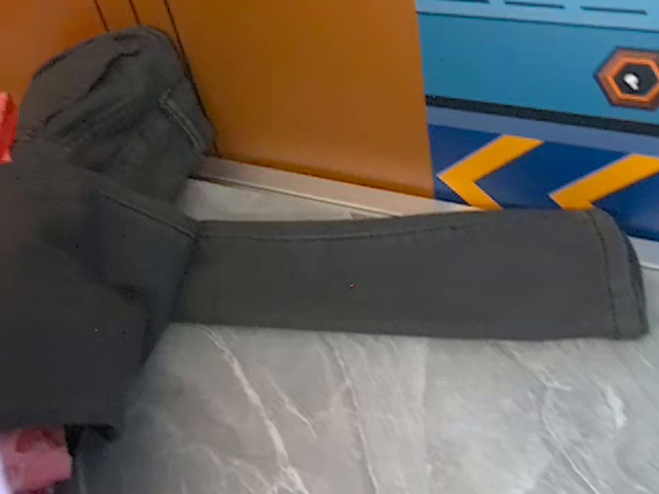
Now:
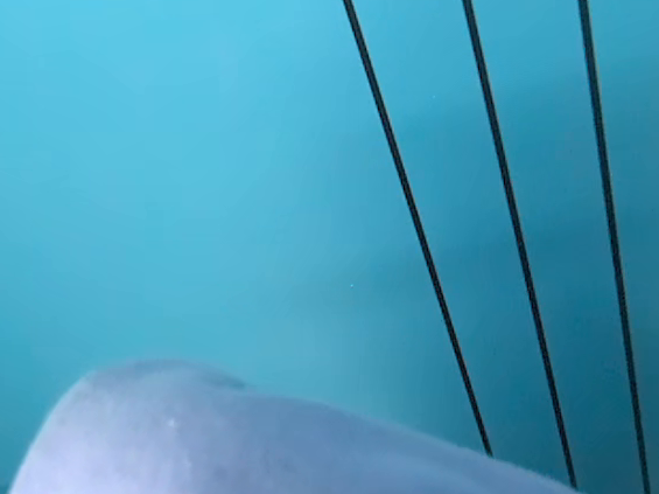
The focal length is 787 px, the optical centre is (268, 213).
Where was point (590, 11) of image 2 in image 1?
out of view
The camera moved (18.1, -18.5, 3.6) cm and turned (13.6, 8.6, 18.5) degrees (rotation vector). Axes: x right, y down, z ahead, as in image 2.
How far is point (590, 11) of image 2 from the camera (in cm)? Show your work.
In image 1: out of view, so can't triangulate
Depth ≈ 25.5 cm
